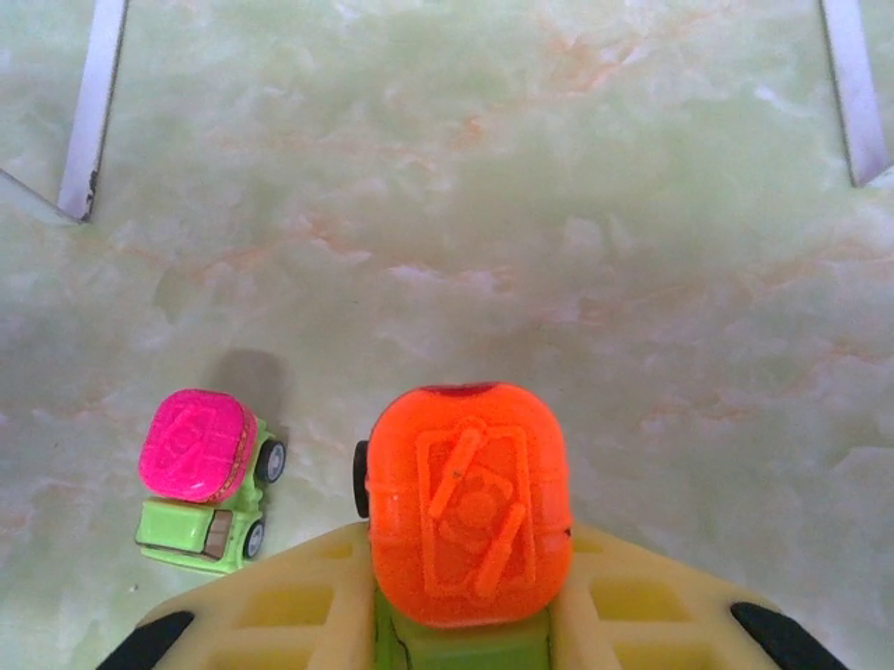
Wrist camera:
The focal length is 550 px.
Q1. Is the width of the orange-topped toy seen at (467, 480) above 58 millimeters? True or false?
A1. False.

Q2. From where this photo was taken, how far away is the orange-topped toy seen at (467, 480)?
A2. 6.2 centimeters from the camera.

